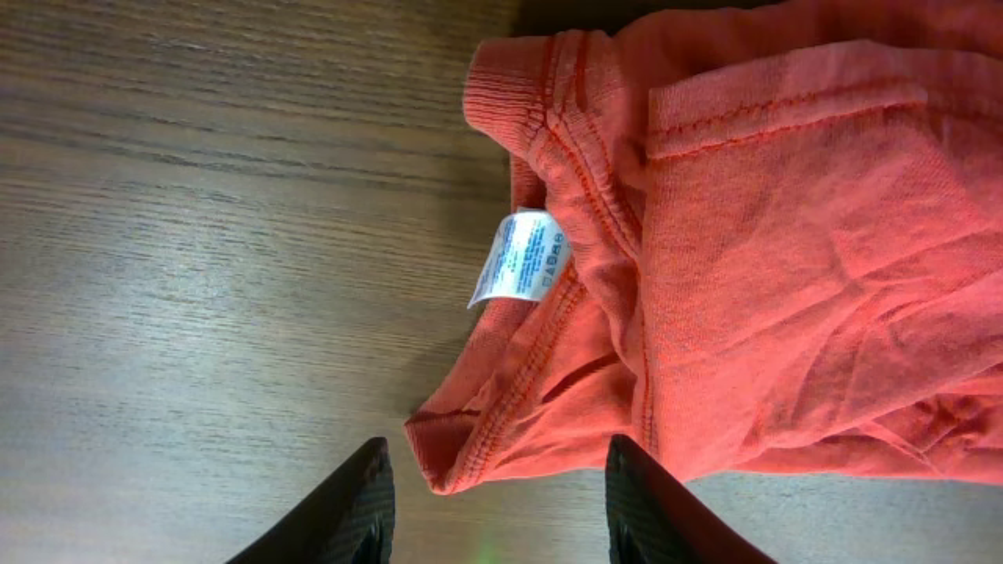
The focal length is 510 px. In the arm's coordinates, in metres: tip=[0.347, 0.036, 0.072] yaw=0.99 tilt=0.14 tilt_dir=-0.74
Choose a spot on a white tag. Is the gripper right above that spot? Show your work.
White tag: pixel (530, 249)
Spot straight below the gripper: (506, 260)
Error right in the image ≈ 0.007 m
Error up in the image ≈ 0.004 m
Image right, in the arm's axes = (cos(yaw), sin(yaw)) = (cos(0.99), sin(0.99)) = (0.549, 0.836)
Image up, in the arm's axes = (-sin(yaw), cos(yaw)) = (-0.836, 0.549)
Move = error right × image right + error up × image up = 0.007 × (0.549, 0.836) + 0.004 × (-0.836, 0.549) = (0.000, 0.008) m
New position = tip + move = (0.347, 0.036) + (0.000, 0.008) = (0.347, 0.044) m
Distance to move = √(0.000² + 0.008²) = 0.008 m
Lined up (within 0.02 m)? 0.008 < 0.02, so yes
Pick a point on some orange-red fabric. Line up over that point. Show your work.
Orange-red fabric: pixel (757, 149)
Spot straight below the gripper: (506, 260)
Error right in the image ≈ 0.052 m
Error up in the image ≈ 0.045 m
Image right, in the arm's axes = (cos(yaw), sin(yaw)) = (cos(0.99), sin(0.99)) = (0.549, 0.836)
Image up, in the arm's axes = (-sin(yaw), cos(yaw)) = (-0.836, 0.549)
Move = error right × image right + error up × image up = 0.052 × (0.549, 0.836) + 0.045 × (-0.836, 0.549) = (-0.009, 0.068) m
New position = tip + move = (0.347, 0.036) + (-0.009, 0.068) = (0.338, 0.104) m
Distance to move = √((-0.009)² + 0.068²) = 0.069 m
Already lined up (within 0.02 m)? 0.069 ≥ 0.02, so no
